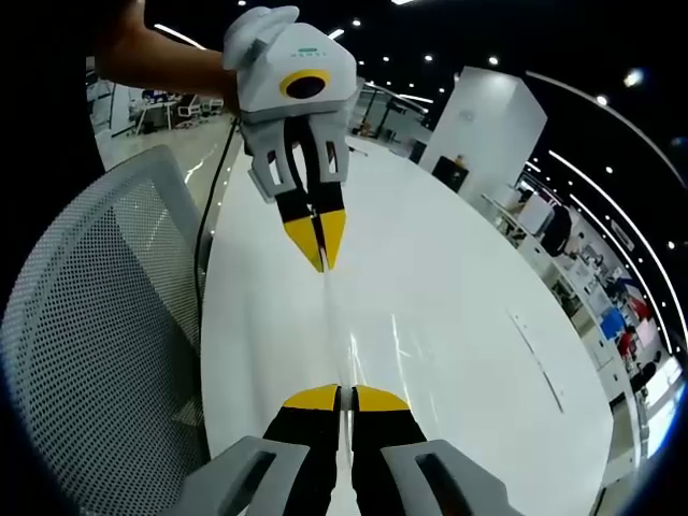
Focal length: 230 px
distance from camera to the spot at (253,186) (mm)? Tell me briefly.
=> 457 mm from the camera.
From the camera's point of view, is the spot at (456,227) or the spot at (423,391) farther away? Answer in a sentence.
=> The spot at (456,227) is further.
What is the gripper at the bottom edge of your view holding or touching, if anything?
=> It seems to be pinching something thin and whitish, hard to make out against the table.
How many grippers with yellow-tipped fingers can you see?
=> There are two.
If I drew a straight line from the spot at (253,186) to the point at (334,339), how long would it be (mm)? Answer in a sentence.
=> The distance is about 390 mm.
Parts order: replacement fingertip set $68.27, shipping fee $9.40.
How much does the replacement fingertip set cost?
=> $68.27
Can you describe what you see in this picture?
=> A wide-angle view of a bright office shows a long white table with a mesh chair beside it, and two grippers with yellow and black fingertips, one at the bottom and one held out over the table.
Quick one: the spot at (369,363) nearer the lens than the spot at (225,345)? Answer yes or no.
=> No.
